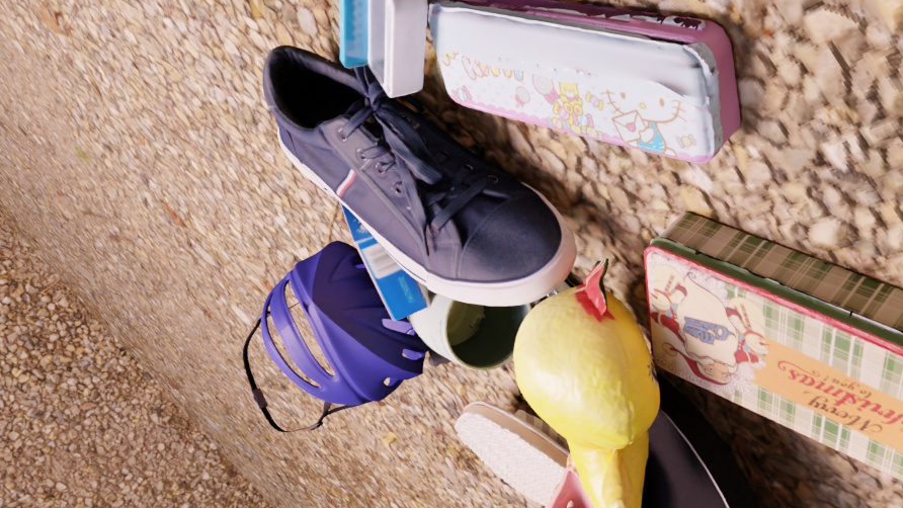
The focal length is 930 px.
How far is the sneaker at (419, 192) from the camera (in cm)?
66.7
